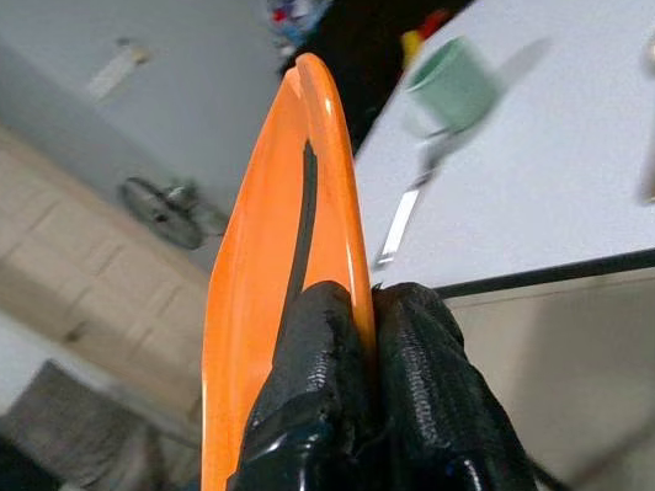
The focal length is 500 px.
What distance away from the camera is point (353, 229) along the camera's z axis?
91 mm

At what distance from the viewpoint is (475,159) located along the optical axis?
0.53m

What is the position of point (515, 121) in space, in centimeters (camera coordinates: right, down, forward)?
(19.1, -12.6, 51.3)

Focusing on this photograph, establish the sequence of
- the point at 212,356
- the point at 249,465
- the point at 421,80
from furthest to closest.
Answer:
the point at 421,80
the point at 212,356
the point at 249,465

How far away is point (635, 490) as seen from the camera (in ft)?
2.68

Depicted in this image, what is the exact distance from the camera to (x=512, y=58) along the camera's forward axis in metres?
0.61

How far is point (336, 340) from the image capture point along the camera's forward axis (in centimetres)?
7.3

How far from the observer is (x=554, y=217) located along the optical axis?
0.37m

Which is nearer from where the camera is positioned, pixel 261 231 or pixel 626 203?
pixel 261 231

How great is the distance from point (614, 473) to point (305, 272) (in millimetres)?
945

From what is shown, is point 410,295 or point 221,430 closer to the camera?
point 410,295

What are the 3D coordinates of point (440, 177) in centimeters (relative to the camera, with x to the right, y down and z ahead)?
(12.6, -7.5, 56.3)

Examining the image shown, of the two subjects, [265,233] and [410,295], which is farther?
[265,233]

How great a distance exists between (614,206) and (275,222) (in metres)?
0.24

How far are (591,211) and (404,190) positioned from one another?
293 mm

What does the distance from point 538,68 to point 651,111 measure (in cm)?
21.8

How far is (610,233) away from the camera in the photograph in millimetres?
312

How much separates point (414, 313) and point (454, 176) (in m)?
0.48

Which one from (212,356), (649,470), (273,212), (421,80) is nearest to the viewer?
(273,212)

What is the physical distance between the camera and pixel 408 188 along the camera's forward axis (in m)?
0.61

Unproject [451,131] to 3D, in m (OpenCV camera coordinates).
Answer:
(0.147, -0.136, 0.599)

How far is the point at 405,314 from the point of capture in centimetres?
8.1

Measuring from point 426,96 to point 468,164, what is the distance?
9.3 centimetres
